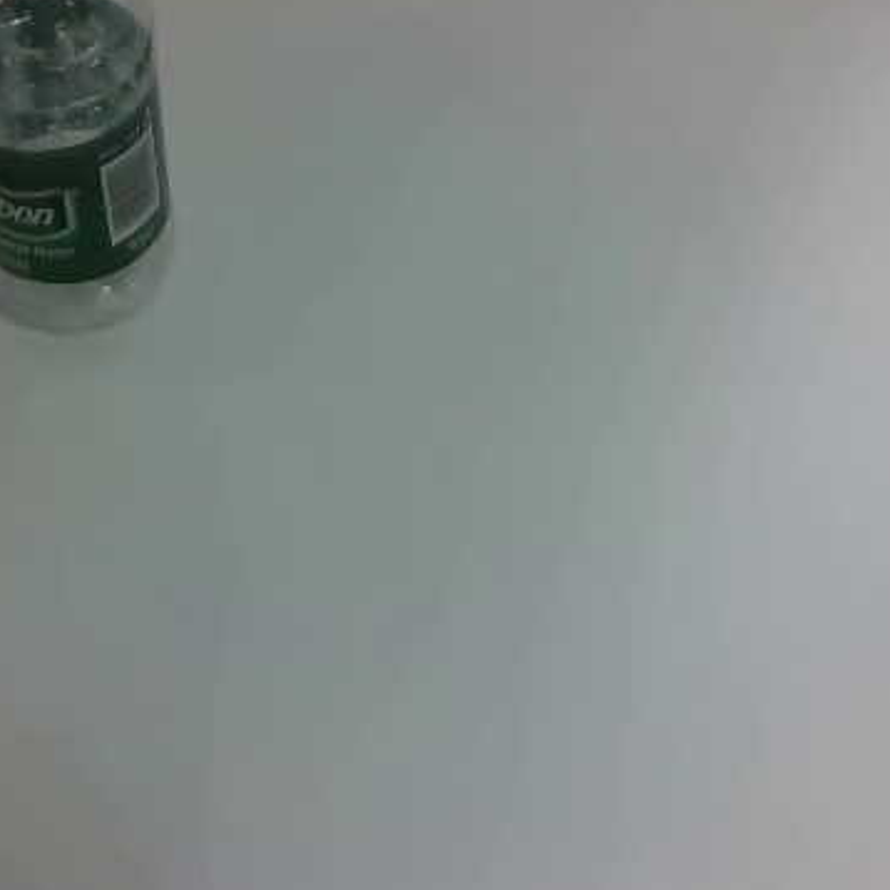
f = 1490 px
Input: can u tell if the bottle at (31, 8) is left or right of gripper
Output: Left.
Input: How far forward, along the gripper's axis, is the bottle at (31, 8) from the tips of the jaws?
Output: Approx. 0.272 m.
